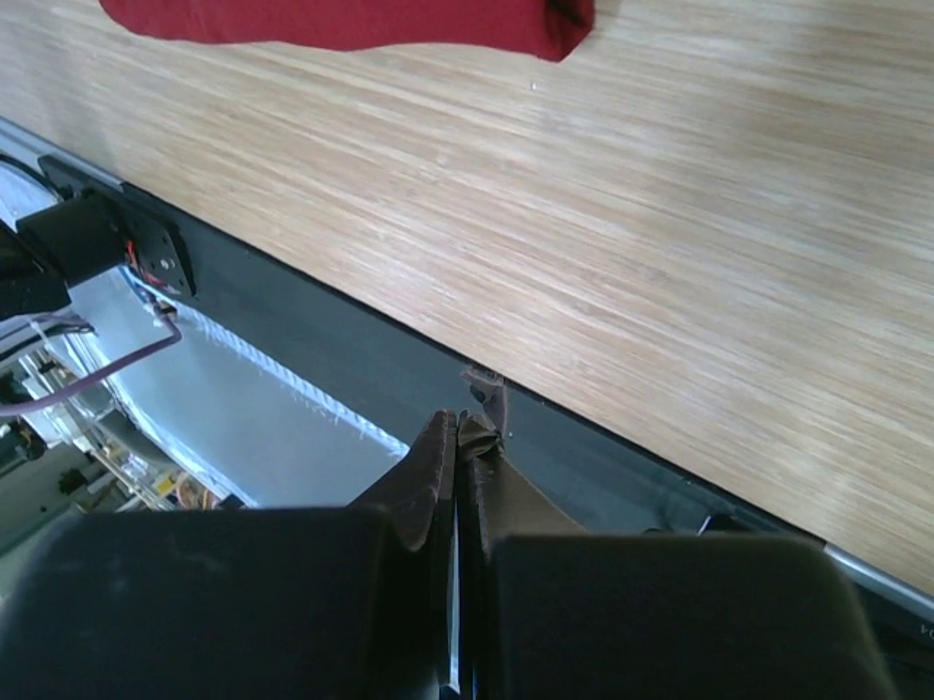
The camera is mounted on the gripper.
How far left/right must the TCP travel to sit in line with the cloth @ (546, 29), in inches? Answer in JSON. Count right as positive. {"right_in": 1.0}
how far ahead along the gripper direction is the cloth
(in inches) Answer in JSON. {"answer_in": 4.1}
